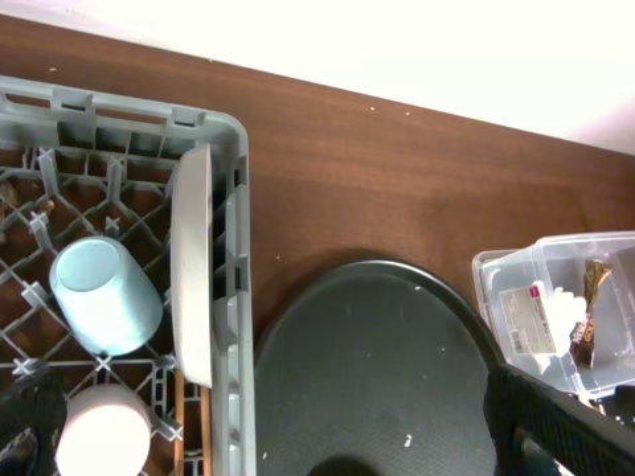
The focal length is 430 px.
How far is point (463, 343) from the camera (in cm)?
54.8
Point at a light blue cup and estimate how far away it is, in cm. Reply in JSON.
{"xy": [105, 291], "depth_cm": 30.1}
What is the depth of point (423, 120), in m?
0.65
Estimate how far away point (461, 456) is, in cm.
50.1
